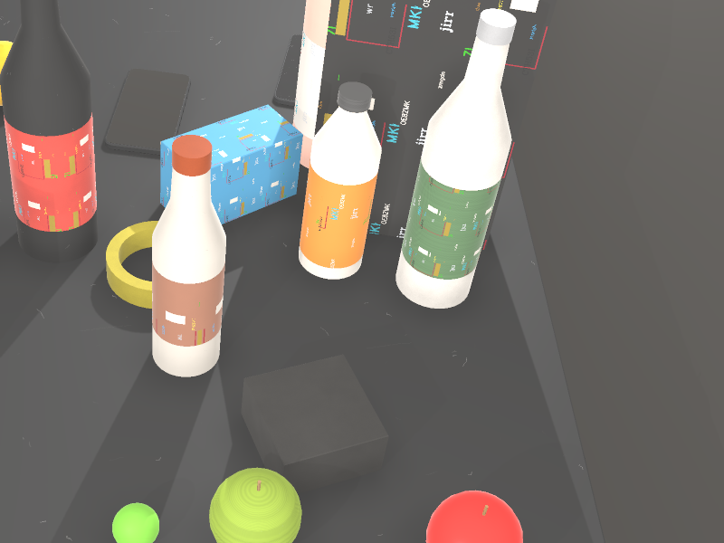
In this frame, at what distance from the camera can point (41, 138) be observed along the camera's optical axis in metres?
0.91

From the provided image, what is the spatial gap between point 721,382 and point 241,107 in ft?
2.06

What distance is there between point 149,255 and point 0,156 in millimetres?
221

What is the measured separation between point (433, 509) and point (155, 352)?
279 millimetres

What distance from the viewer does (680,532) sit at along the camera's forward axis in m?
1.22

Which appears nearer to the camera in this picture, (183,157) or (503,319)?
(183,157)

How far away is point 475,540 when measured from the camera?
768mm

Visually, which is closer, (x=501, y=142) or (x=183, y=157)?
(x=183, y=157)

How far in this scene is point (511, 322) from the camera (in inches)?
40.67

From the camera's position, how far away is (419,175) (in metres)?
0.96

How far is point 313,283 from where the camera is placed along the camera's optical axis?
3.398 feet

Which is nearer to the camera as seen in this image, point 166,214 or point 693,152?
point 166,214

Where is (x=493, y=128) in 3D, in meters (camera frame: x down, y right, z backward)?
(-0.124, 0.114, -0.903)

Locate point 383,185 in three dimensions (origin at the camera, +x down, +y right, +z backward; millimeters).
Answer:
(-87, 22, -1059)

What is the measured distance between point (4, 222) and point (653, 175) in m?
0.81

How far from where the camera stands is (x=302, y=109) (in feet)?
3.71

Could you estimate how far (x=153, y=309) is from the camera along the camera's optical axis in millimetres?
894

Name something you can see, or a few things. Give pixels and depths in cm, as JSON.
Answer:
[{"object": "bottle", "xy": [459, 176], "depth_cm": 92.2}]
